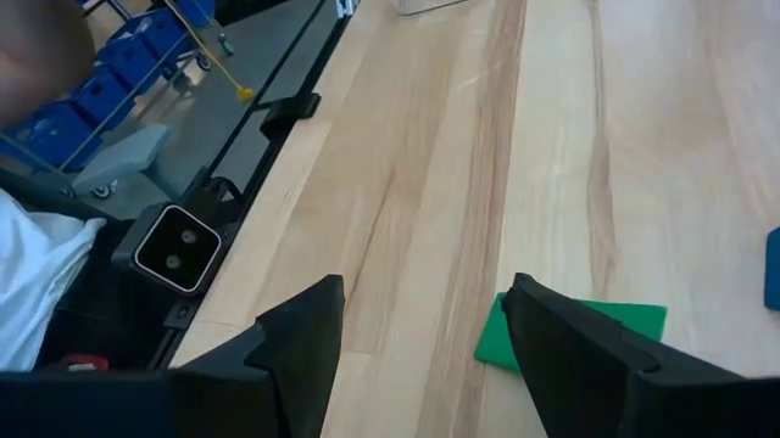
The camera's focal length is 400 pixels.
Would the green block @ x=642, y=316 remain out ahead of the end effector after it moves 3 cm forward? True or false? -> False.
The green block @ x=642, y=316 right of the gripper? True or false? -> True.
